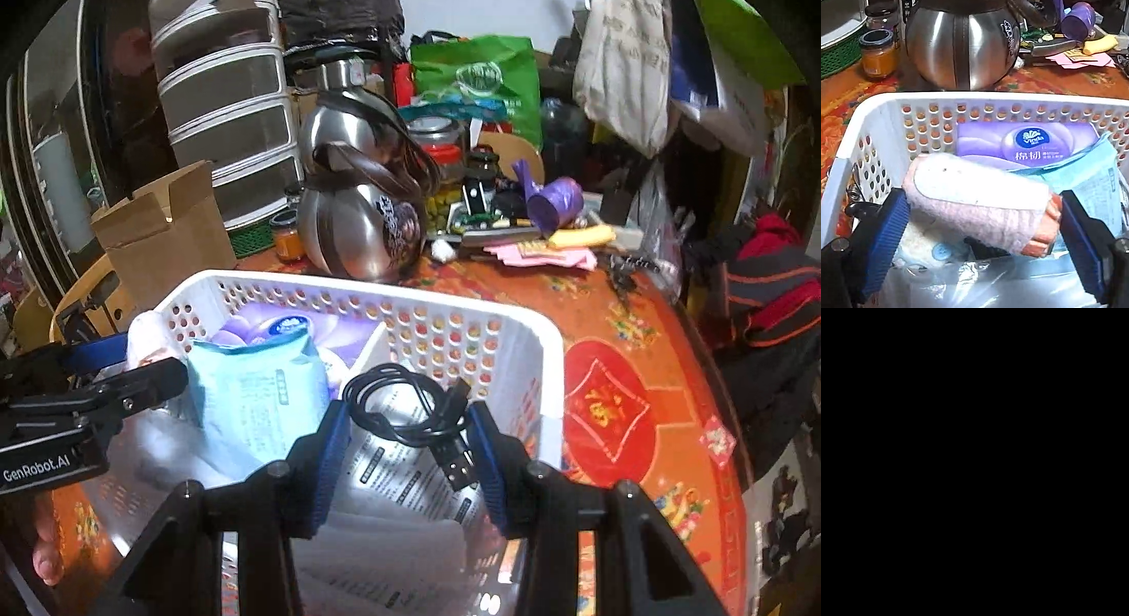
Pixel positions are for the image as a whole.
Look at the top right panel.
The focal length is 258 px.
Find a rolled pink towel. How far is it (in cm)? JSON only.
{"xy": [981, 196], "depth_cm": 10.7}
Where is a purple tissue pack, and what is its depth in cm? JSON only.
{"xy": [1027, 141], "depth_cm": 19.6}
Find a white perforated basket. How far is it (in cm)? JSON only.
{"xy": [989, 100], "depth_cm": 21.1}
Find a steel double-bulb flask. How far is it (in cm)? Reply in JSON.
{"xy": [964, 45], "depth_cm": 30.2}
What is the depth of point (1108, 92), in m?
0.45
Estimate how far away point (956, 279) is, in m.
0.12
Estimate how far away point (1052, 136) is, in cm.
20.2
